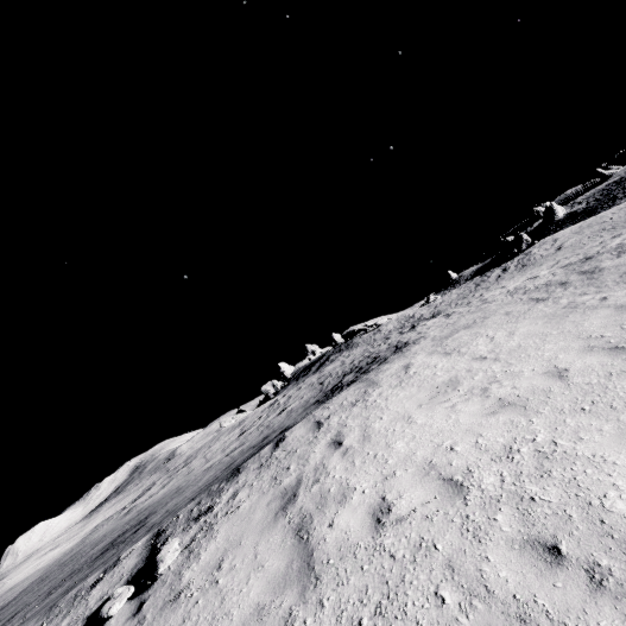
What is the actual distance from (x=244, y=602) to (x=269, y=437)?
9.08 metres

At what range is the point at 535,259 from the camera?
2766 centimetres

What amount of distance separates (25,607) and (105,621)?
20.1 feet

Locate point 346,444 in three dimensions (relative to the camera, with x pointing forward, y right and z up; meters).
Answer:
(7.18, 0.64, -2.58)

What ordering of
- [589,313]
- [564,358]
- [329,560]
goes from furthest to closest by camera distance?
[589,313] → [564,358] → [329,560]

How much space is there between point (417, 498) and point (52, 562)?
18.9 metres

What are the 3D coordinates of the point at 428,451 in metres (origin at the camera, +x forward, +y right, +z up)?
(5.78, 1.79, -2.19)

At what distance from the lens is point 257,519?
6.27m

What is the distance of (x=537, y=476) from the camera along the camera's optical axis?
438 cm

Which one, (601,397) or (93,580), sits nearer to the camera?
(601,397)

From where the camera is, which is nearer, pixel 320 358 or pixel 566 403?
pixel 566 403

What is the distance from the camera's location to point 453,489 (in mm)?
4756

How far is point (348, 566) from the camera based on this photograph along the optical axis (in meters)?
4.40

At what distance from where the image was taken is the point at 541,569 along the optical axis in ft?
10.9

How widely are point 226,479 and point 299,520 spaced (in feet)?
10.8

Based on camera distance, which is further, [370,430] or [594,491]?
[370,430]

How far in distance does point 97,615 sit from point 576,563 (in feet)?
21.5

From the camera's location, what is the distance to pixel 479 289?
29.6m

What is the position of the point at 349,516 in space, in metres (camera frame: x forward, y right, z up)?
(5.23, 0.53, -2.91)

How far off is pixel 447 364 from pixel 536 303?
452 cm

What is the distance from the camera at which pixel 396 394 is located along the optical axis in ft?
28.4

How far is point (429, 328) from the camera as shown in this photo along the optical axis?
18702 mm

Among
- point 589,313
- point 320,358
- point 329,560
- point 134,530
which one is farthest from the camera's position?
point 320,358
